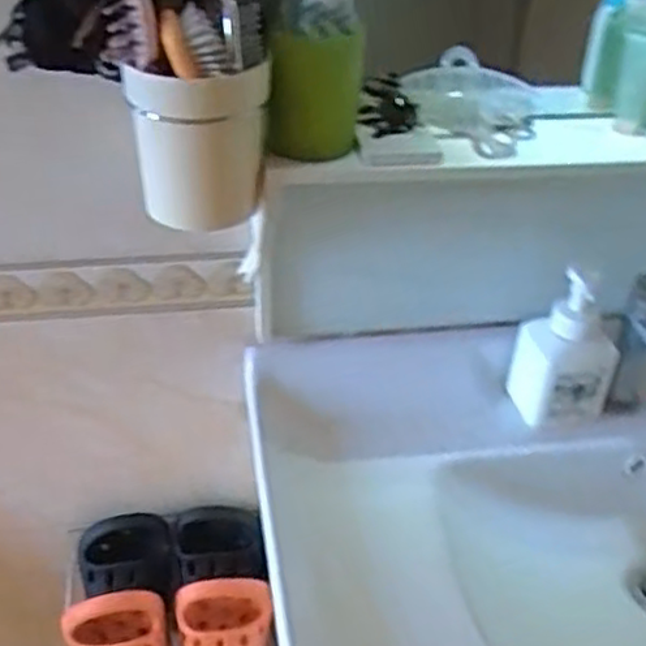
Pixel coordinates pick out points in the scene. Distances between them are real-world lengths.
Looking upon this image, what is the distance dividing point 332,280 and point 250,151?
19.3cm

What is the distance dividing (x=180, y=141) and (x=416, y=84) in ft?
0.859

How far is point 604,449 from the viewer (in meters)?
0.891

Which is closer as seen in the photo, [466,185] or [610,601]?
[466,185]

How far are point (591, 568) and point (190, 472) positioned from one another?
44.3cm

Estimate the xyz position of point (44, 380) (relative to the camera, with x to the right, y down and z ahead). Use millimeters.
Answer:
(-289, 60, 883)

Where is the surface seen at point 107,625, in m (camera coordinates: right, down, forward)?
(-0.237, 0.333, 0.939)

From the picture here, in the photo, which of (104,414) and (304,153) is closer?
(304,153)

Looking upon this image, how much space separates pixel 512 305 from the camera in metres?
0.881

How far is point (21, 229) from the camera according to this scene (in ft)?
2.528

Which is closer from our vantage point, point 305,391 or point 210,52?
point 210,52

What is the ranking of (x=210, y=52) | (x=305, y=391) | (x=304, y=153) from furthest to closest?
(x=305, y=391), (x=304, y=153), (x=210, y=52)

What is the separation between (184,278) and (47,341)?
154mm

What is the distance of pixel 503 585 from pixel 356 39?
0.508 m

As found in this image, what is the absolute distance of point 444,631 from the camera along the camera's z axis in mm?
787

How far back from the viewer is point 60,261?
31.45 inches

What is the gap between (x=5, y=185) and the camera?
2.402 feet

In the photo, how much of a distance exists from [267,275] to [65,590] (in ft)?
1.655

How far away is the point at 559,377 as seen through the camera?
2.770ft

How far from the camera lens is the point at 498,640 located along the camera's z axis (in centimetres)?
77.6

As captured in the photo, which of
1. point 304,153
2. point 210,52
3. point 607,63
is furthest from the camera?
point 607,63

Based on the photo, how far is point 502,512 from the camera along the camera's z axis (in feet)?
2.719

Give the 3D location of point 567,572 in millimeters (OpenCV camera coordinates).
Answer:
(241, 246, 837)
